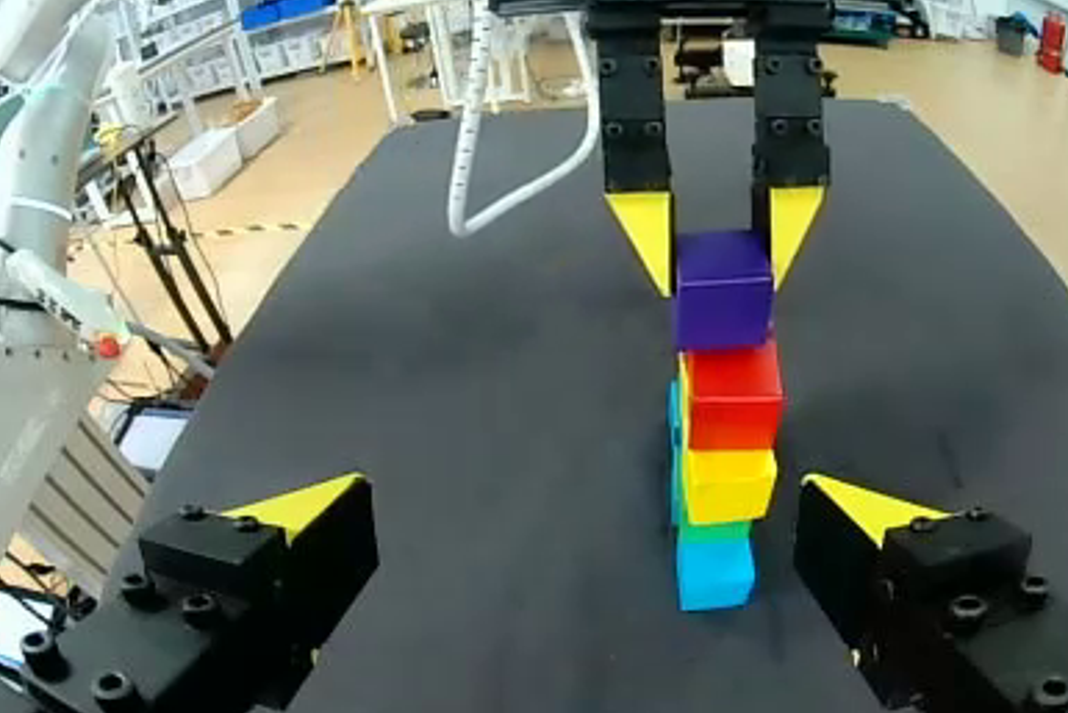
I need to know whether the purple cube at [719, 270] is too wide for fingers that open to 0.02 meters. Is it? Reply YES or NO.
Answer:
YES
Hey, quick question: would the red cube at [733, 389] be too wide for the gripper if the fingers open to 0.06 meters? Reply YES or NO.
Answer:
NO
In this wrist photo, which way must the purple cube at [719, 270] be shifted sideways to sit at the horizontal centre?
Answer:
left
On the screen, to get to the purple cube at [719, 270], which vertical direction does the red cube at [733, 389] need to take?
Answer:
up
